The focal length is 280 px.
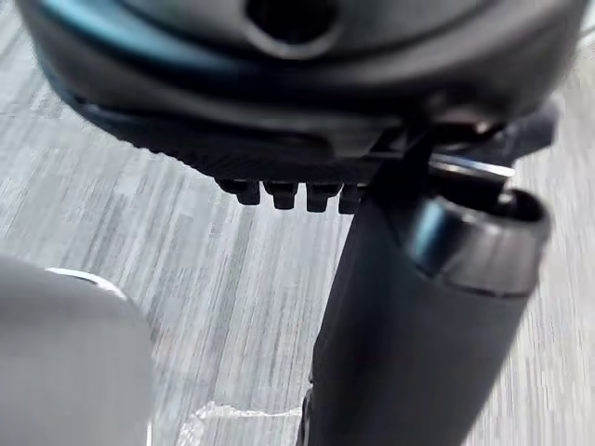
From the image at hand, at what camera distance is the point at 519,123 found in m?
0.05

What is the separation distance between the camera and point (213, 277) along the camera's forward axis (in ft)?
1.82

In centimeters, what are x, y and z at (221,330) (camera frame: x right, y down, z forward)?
(-17.2, 18.3, 54.4)

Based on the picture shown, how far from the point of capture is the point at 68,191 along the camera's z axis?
1.515 ft

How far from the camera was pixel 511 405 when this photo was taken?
771mm

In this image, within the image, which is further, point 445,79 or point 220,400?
point 220,400

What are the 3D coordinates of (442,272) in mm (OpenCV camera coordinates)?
(21, 6, 44)

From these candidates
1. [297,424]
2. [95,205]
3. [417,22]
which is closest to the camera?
[417,22]

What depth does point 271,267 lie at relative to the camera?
2.027 ft

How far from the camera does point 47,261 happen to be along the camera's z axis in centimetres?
43.3

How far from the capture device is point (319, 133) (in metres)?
0.05

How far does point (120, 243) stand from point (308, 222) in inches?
15.21

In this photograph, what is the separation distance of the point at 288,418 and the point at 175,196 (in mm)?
509

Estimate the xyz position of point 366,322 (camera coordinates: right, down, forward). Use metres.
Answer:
(0.011, 0.017, 0.054)

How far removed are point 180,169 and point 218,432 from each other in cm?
50.7

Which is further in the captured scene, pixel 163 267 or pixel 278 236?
pixel 278 236

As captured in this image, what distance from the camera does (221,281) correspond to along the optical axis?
0.56 metres

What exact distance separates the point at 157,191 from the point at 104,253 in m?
0.14

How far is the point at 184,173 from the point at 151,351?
1.109ft

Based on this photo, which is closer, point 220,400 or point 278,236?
point 220,400

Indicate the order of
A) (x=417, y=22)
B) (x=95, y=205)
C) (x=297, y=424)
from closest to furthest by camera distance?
1. (x=417, y=22)
2. (x=95, y=205)
3. (x=297, y=424)

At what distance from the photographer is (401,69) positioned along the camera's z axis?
0.04 meters
